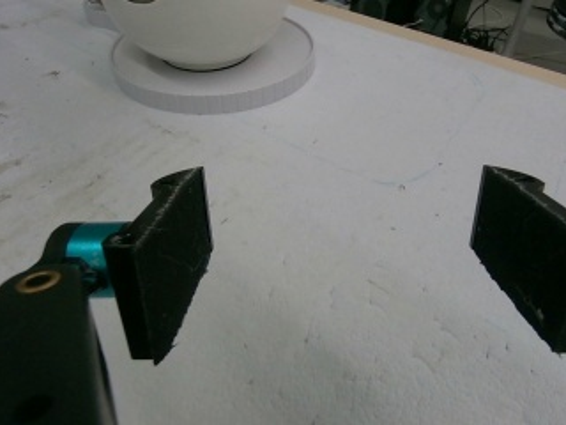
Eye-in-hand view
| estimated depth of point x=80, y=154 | 25 cm. |
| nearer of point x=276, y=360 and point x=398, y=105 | Point x=276, y=360. |
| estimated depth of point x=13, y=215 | 22 cm. |
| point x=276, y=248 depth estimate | 20 cm. |
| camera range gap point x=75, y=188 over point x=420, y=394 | 8 cm. |
